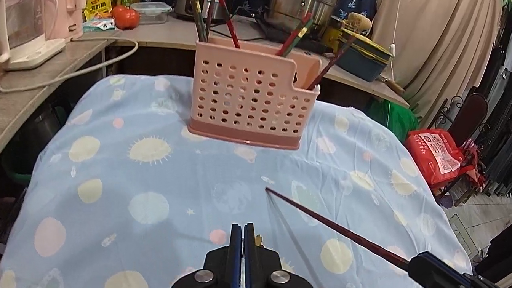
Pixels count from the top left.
From the image, the width of the holder is estimated at 182 millimeters.
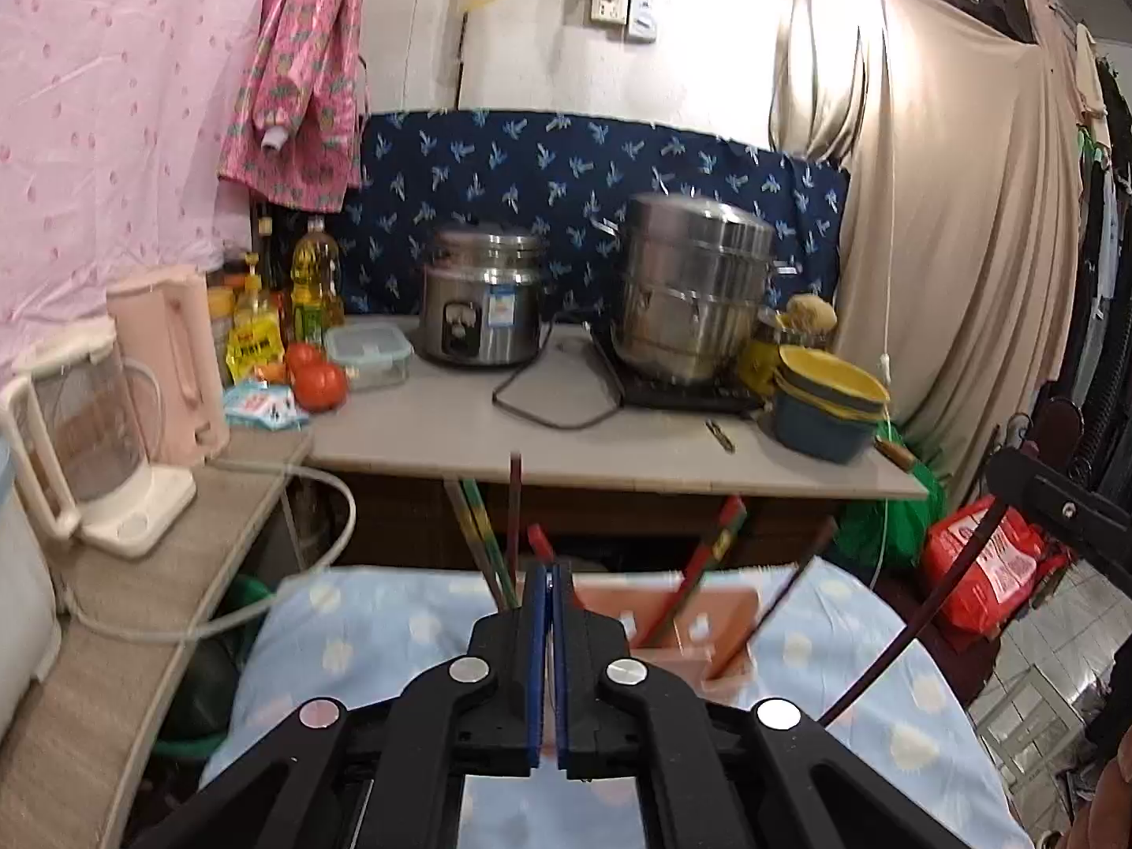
From the image, the width of the rice cooker is estimated at 225 millimeters.
